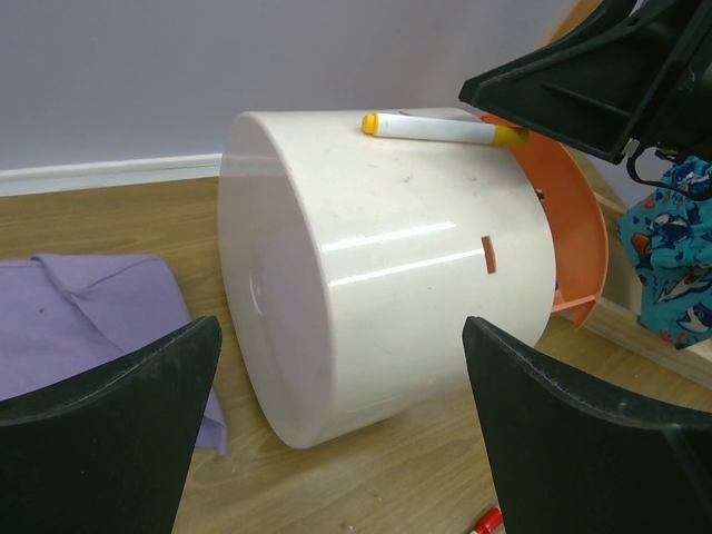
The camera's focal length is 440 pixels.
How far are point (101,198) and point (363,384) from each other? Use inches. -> 14.7
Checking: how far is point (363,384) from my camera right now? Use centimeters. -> 23.5
